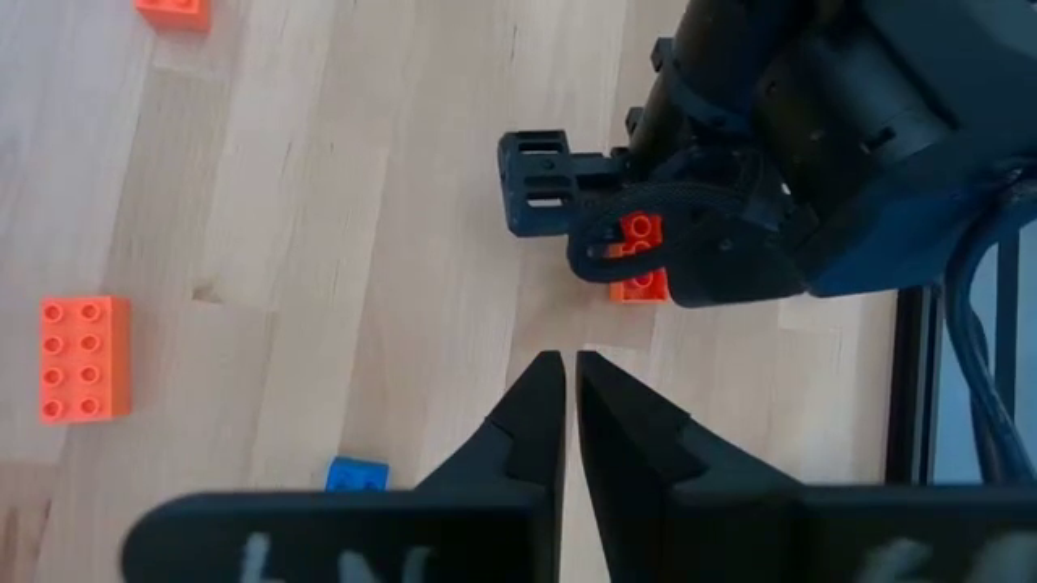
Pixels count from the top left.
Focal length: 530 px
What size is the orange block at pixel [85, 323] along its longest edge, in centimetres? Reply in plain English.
The span of the orange block at pixel [85, 323] along its longest direction is 6.3 cm.
